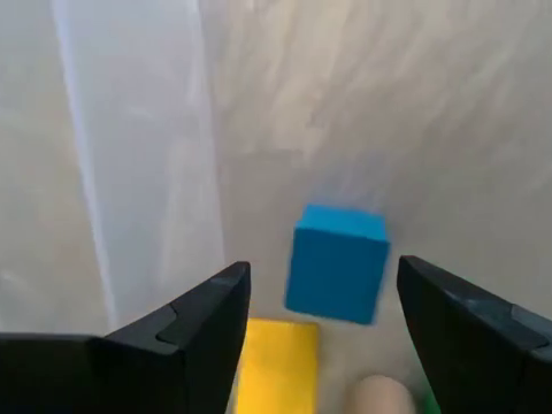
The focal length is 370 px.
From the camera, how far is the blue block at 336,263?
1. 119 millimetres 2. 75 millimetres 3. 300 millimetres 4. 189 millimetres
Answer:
1
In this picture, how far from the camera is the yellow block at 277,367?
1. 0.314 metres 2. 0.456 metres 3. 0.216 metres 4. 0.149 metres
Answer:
4
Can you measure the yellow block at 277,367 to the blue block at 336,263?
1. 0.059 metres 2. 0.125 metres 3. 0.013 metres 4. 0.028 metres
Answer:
1
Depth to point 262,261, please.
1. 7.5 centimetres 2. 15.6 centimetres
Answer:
2
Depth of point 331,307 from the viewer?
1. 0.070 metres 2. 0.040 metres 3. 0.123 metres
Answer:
3
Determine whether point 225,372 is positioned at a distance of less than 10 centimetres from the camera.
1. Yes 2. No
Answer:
1
